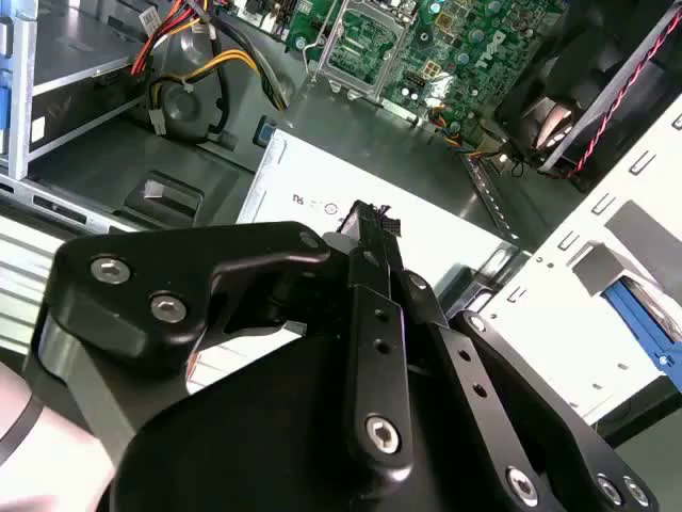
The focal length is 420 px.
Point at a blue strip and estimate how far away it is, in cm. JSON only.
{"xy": [639, 314], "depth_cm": 33.2}
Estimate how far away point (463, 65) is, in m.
0.30
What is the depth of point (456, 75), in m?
0.30
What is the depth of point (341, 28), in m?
0.28
